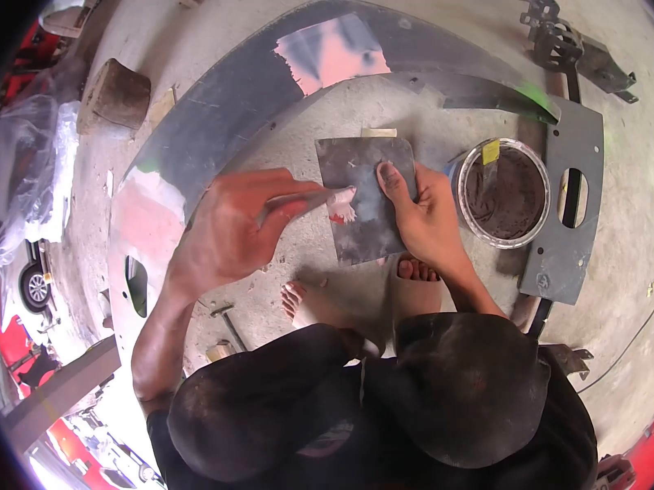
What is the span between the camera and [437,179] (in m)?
0.212

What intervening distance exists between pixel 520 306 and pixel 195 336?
3.500 ft

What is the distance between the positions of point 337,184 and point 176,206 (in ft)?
0.842

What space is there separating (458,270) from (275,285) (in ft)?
1.671

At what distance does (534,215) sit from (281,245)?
55.2 centimetres

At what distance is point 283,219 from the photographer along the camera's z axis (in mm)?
216

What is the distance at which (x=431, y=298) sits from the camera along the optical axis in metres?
0.488

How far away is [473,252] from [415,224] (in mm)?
384

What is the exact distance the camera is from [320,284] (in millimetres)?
604

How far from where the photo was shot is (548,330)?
0.479 metres

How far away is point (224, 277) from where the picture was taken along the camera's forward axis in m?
0.195

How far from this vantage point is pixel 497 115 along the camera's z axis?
1.381 ft

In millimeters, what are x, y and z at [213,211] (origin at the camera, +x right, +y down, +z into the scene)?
(-85, -25, 175)

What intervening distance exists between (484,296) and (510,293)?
374 mm

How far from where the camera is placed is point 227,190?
0.176 meters

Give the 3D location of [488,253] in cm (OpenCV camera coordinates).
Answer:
(37.4, 1.9, 50.1)

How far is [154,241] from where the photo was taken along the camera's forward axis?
372 millimetres

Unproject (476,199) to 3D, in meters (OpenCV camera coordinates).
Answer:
(0.323, -0.102, 0.473)
